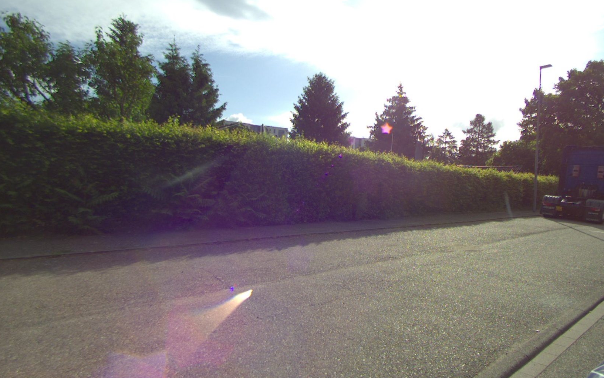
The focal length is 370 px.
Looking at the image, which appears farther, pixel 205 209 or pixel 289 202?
pixel 289 202

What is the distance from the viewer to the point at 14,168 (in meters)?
6.59

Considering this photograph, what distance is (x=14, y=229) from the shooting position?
653 cm

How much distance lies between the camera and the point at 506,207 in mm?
20477

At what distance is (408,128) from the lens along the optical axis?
39049 mm

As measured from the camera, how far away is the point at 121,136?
305 inches

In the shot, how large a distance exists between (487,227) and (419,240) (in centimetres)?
472

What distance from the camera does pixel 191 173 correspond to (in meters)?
8.09

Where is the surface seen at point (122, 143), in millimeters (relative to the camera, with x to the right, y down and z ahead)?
(-3732, -920, 7692)

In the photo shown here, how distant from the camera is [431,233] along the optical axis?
10.1 meters

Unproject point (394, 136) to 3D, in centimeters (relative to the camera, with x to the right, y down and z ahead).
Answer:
(991, -542, 3939)

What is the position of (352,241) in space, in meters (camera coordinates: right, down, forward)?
(1.12, 1.13, 8.17)

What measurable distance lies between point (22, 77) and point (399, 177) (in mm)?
11419

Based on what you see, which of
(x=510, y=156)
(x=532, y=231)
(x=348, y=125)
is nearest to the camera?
(x=532, y=231)

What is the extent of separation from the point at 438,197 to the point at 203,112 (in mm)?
17905

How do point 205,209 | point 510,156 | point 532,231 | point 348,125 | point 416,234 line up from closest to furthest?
point 205,209 < point 416,234 < point 532,231 < point 348,125 < point 510,156

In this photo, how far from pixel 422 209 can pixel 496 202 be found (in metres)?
7.98

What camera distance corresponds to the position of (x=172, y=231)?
7899 millimetres

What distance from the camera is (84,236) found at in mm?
6890

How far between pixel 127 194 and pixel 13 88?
3.15m

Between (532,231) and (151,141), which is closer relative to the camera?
(151,141)

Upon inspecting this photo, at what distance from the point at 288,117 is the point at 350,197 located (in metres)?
31.0

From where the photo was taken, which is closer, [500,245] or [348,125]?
[500,245]
